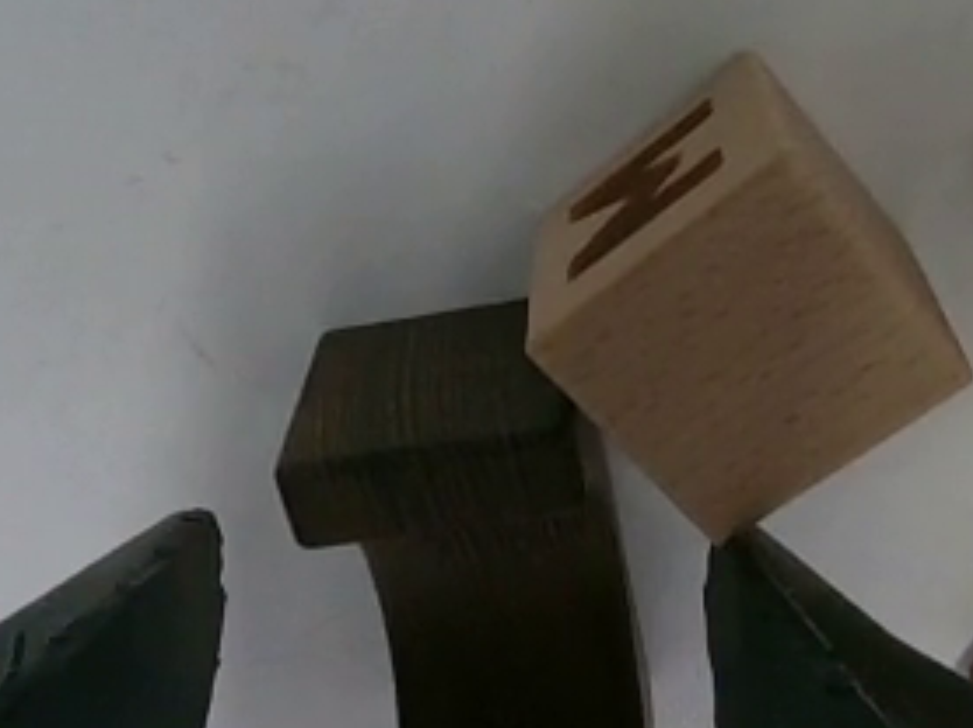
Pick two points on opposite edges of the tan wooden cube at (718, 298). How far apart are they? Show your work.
True size ≈ 3.7 cm
Edge pixels: (611, 164), (847, 459)
Apparent size = √((847 - 611)² + (459 - 164)²) = 378 px
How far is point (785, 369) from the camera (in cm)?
12.4
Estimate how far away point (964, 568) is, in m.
0.170
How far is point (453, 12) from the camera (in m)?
0.139
